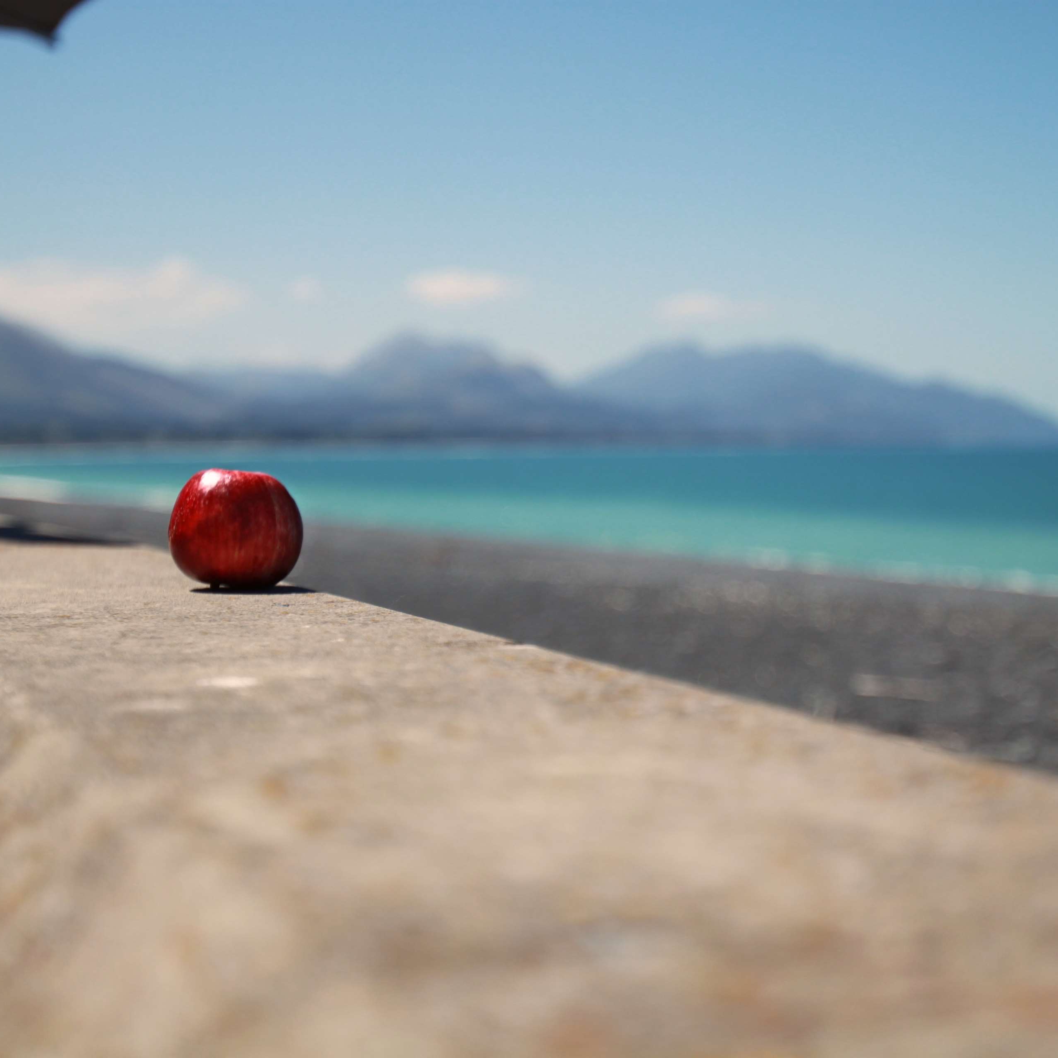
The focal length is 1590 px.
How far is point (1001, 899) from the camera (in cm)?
43.9
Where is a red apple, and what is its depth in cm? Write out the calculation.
Location: (234, 529)
Opposite edges: (171, 519), (303, 541)
Size in pixels = √((303 - 171)² + (541 - 519)²) = 134 px
Actual size ≈ 7.6 cm
Distance from the camera = focal length · actual size / size in pixels = 1590 · 7.6 / 134 = 90.2 cm
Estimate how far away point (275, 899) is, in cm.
43.7
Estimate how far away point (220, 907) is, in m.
0.441
